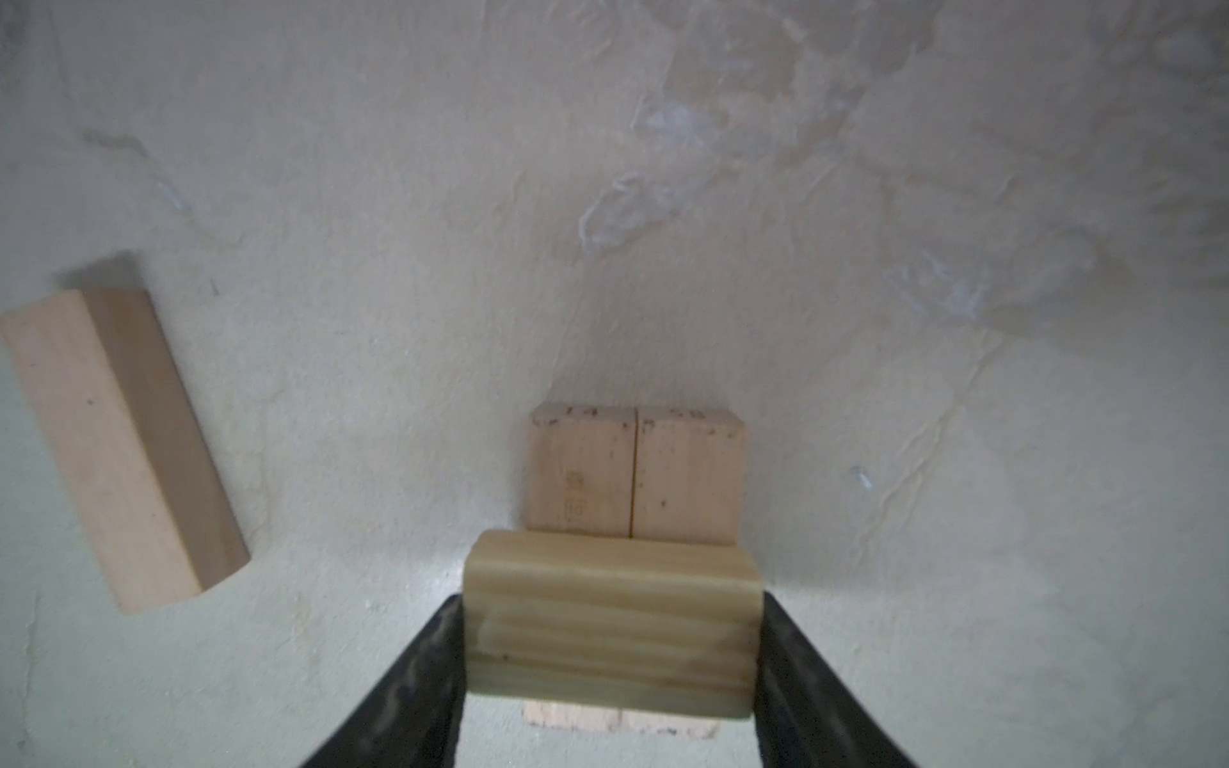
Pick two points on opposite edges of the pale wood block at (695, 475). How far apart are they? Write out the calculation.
True span ~ 2.4 cm
Opposite edges: (635, 473), (743, 478)
Span in pixels = sqrt((743 - 635)**2 + (478 - 473)**2) = 108 px
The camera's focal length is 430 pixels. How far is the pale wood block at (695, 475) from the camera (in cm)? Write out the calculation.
Depth = focal length * true span / span in pixels = 430 * 2.4 / 108 = 9.6 cm
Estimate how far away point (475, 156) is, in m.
0.105
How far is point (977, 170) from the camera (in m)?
0.100
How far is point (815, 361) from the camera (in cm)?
10.7
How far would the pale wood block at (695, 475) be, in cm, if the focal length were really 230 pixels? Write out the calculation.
Depth = focal length * true span / span in pixels = 230 * 2.4 / 108 = 5.1 cm
